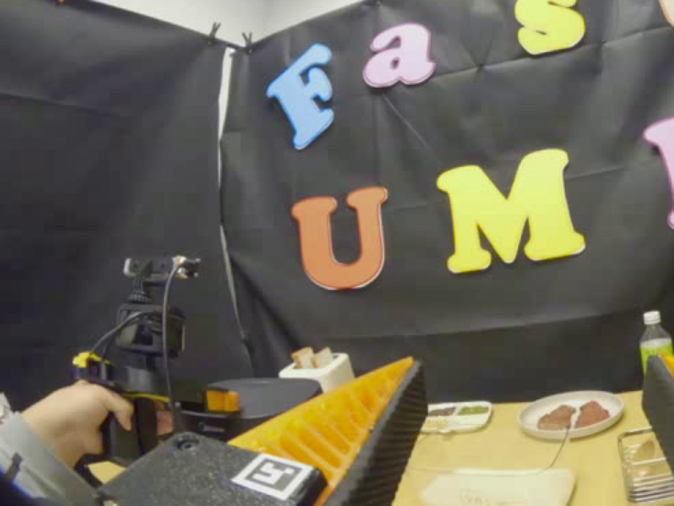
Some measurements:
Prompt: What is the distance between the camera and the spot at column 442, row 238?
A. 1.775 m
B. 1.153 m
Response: B

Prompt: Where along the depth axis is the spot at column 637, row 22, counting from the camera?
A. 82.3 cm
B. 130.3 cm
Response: A

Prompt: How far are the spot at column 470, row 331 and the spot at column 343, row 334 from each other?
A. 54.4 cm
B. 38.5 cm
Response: B

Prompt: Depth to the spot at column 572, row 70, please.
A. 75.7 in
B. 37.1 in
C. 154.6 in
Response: B

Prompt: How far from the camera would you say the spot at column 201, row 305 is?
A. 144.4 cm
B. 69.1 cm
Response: A

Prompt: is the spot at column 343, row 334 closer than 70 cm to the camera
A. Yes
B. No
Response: B

